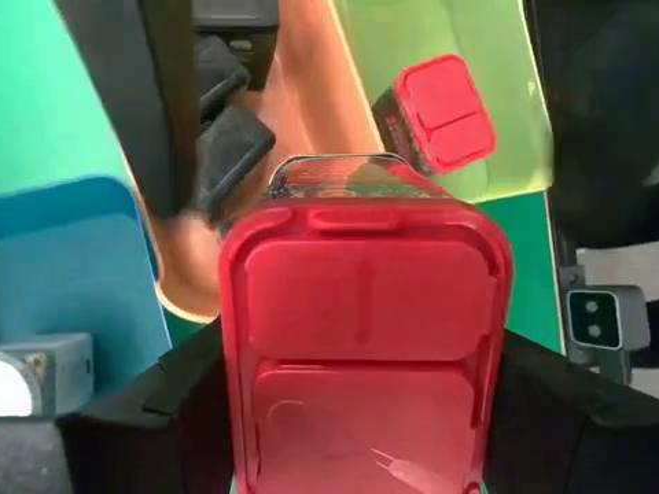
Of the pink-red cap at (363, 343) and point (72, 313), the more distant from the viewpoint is point (72, 313).
